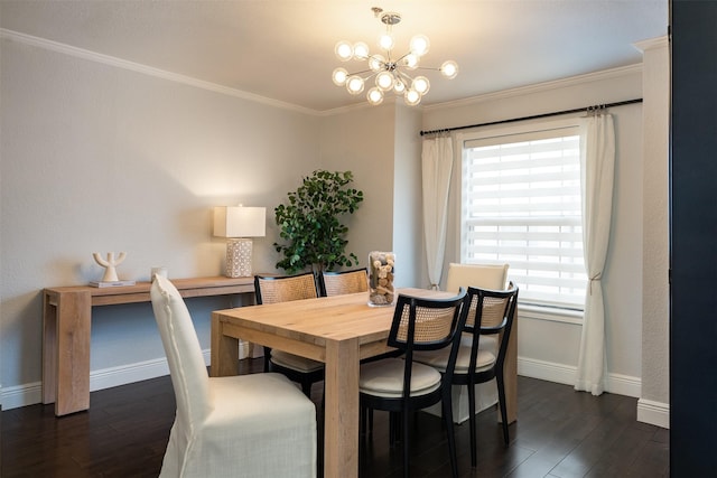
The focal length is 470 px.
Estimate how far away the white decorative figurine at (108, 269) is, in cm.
343.9
